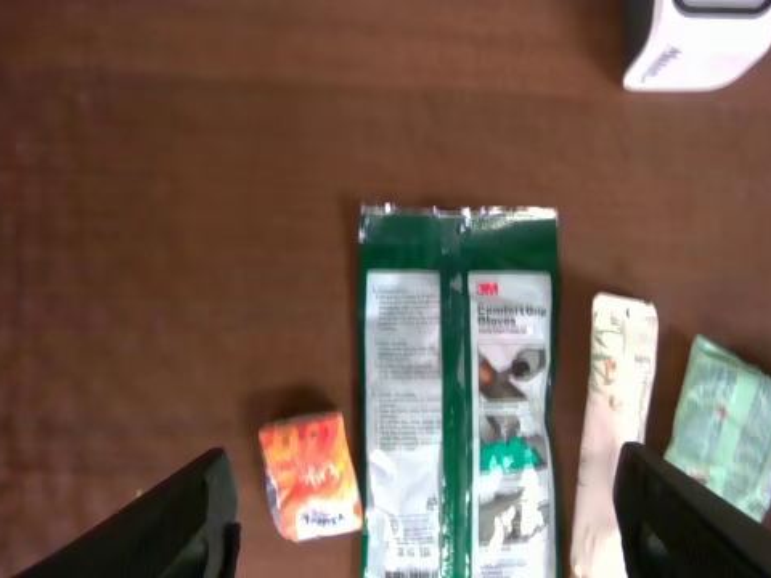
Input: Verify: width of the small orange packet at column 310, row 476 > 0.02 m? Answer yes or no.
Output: Yes.
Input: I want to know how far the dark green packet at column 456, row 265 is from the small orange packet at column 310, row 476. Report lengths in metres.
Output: About 0.168 m.
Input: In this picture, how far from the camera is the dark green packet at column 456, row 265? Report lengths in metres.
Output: 0.364 m.
